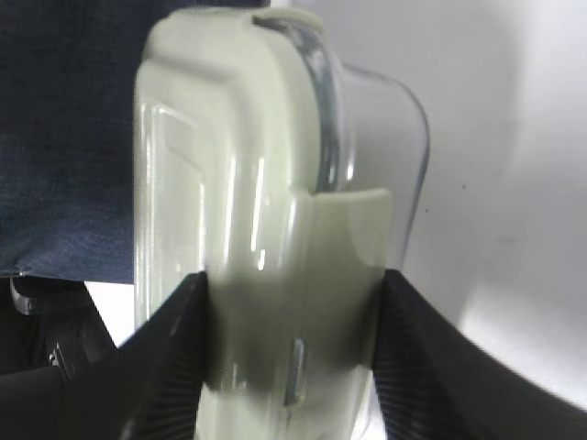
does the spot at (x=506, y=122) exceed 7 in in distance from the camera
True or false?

false

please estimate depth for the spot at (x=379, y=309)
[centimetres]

approximately 10.3 cm

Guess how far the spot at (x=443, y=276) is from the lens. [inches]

approximately 5.7 in

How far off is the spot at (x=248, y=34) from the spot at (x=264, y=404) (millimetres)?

approximately 81 mm

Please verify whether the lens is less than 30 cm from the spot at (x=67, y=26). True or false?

true

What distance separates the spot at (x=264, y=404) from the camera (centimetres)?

approximately 9.9 cm

